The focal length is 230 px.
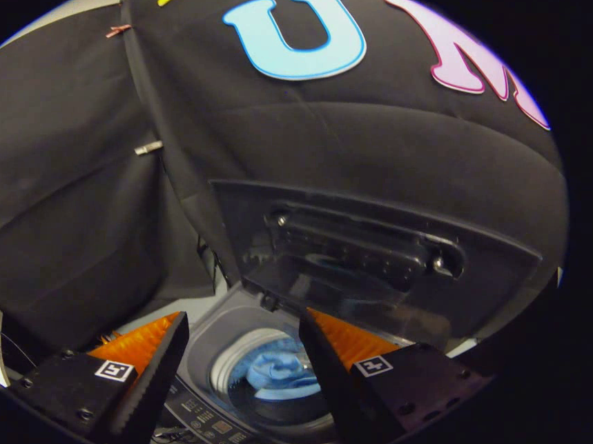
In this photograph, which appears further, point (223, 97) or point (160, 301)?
point (160, 301)

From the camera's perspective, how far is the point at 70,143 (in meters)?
0.41

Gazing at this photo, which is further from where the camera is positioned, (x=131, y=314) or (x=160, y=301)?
(x=160, y=301)

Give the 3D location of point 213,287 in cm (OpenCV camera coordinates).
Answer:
(-37.6, 35.7, 96.4)

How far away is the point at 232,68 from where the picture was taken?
43.7 cm

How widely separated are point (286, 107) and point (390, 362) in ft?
1.78

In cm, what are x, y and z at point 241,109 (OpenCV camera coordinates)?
(-12.8, -34.3, 51.4)

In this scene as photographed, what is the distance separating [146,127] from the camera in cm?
63.9

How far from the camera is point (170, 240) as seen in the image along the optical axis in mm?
845

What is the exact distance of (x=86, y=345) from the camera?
0.51 meters

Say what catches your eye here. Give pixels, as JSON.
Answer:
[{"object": "raised lid", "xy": [370, 259]}]

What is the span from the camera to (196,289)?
961mm

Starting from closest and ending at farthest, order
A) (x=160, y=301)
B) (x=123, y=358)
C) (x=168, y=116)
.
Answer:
(x=123, y=358) → (x=168, y=116) → (x=160, y=301)

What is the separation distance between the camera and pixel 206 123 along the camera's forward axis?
58.7 centimetres

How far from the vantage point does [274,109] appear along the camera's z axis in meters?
0.48

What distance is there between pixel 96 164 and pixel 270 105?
2.023ft

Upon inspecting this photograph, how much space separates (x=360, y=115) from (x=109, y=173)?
0.79 m

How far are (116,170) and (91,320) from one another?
0.73 m
